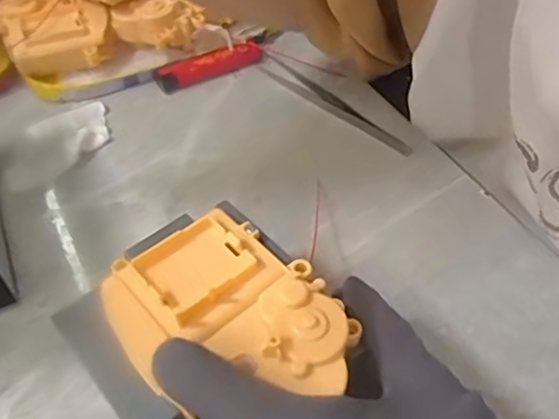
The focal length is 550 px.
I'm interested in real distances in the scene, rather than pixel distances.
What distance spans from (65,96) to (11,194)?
9.1cm

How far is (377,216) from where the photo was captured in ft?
1.040

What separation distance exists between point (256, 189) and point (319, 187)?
3.8 centimetres

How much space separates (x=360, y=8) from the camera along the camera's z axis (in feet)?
0.955

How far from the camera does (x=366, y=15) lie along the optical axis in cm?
29.6

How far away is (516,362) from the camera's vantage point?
260mm

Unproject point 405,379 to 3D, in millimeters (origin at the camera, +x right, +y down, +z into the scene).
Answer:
(46, 62, 200)

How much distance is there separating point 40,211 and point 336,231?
0.171m

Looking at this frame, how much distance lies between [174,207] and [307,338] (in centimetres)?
15.4

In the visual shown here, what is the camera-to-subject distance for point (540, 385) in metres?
0.252

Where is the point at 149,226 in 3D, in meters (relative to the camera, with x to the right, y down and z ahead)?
(-0.075, 0.010, 0.313)

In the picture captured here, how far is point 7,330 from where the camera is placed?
0.265 m

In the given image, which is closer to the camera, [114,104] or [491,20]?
[491,20]

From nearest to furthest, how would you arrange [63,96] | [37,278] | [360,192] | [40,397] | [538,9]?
[538,9], [40,397], [37,278], [360,192], [63,96]

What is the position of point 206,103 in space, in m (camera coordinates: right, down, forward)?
(-0.051, -0.074, 0.383)

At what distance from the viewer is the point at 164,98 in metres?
0.385

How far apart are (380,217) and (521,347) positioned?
99 mm

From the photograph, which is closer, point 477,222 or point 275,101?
point 477,222

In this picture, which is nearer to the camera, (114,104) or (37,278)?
(37,278)

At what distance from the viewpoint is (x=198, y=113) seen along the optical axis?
375 millimetres

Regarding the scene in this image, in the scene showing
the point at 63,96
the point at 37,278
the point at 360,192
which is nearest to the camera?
the point at 37,278

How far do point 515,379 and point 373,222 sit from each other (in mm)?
108

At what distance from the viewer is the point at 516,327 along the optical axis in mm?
271
